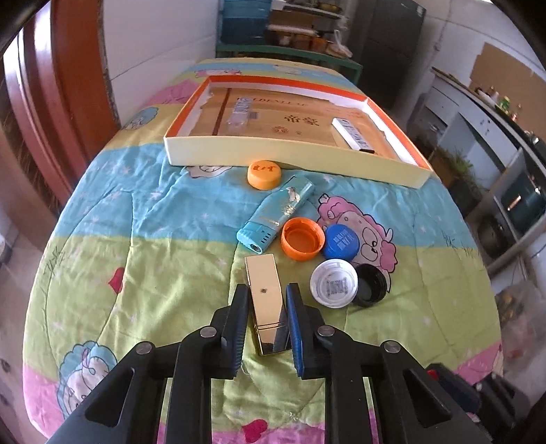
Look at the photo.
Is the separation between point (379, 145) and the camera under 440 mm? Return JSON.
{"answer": true}
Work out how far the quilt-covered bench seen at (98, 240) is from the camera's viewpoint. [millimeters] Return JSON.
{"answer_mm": 133}
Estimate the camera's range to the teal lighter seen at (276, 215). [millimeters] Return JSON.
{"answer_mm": 159}
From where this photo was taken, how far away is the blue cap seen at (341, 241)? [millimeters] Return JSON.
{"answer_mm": 149}
